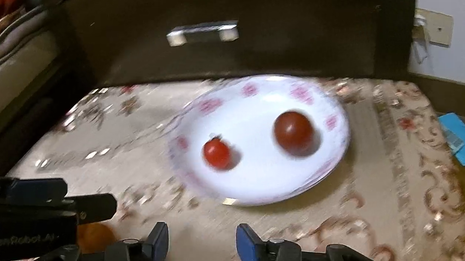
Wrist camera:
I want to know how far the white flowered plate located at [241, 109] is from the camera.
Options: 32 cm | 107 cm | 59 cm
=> 32 cm
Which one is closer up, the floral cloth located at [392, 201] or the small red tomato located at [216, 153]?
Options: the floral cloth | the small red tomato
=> the floral cloth
